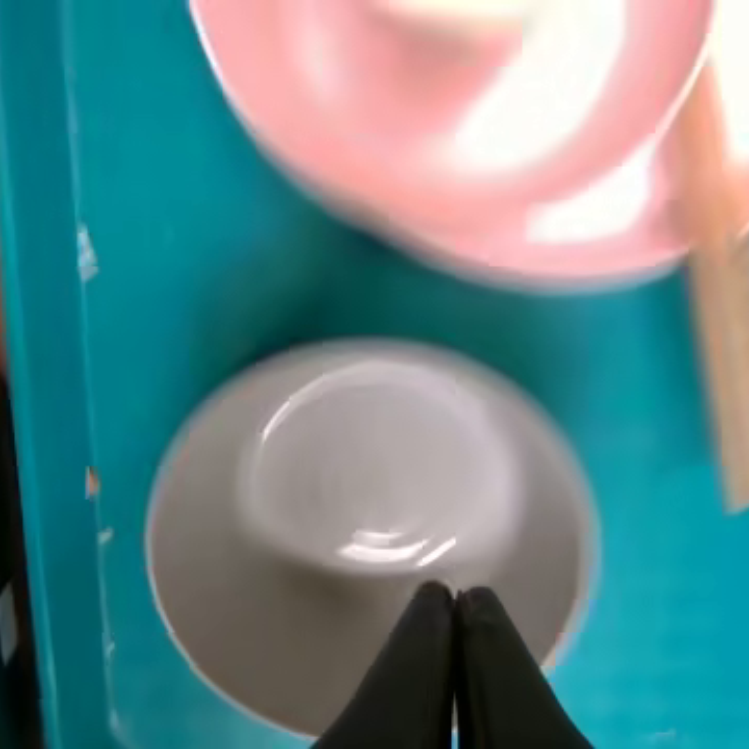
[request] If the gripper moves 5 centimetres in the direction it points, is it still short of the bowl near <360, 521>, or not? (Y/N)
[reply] Y
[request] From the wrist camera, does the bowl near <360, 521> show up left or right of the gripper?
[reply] left
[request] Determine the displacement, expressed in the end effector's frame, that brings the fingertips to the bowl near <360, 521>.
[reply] left by 3.2 centimetres, then down by 6.9 centimetres, then forward by 10.9 centimetres
